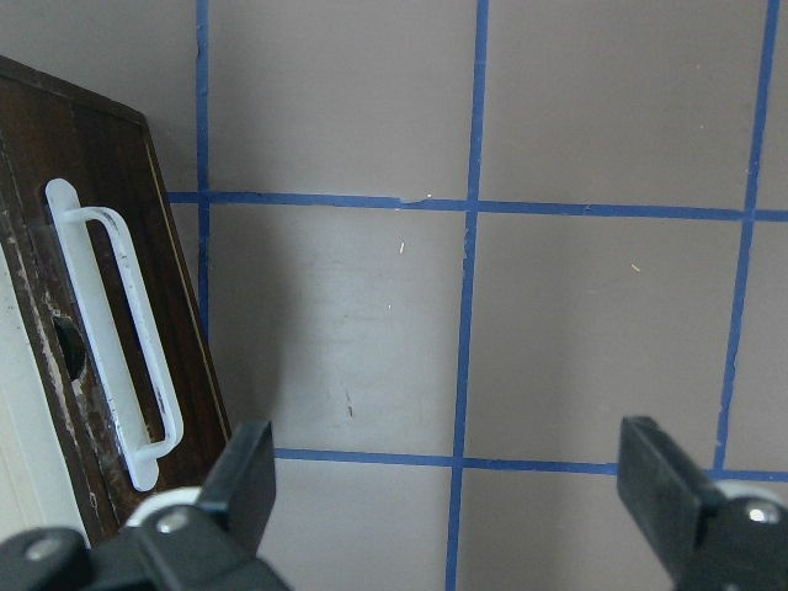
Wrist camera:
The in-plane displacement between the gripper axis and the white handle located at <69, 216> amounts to 0.22 m to the left and 0.04 m up.
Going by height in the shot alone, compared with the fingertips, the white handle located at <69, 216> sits higher.
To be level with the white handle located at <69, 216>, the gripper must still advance 0.20 m.
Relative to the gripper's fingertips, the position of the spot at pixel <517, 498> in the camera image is lower.
